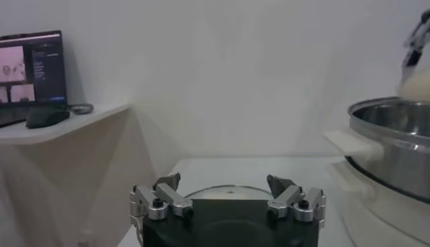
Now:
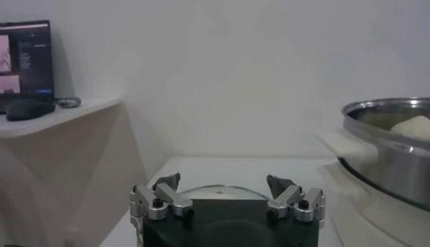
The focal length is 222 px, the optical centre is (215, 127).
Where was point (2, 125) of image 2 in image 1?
[22, 132]
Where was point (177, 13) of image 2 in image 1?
[183, 18]
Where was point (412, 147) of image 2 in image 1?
[417, 145]
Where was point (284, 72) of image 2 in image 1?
[289, 72]
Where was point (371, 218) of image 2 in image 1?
[379, 214]
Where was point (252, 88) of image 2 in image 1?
[258, 90]
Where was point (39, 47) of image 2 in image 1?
[52, 57]
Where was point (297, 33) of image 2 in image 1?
[302, 34]
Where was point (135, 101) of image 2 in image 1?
[144, 105]
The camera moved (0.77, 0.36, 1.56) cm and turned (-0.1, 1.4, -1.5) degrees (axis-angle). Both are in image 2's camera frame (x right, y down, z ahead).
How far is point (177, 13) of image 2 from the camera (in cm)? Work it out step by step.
In image 1: (183, 18)
Lens distortion: small
Corrected for the turn = (183, 18) rotated by (0.1, -1.4, 1.5) degrees = (180, 16)
Disparity in x = 180 - 177 = 3 px, too small to triangulate
Estimated depth: about 63.8 cm
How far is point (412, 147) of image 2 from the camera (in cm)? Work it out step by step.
In image 1: (417, 145)
Lens distortion: small
Corrected for the turn = (417, 145) rotated by (0.1, -1.4, 1.5) degrees = (407, 149)
Disparity in x = 407 - 412 = -5 px, too small to triangulate
Estimated depth: about 22.0 cm
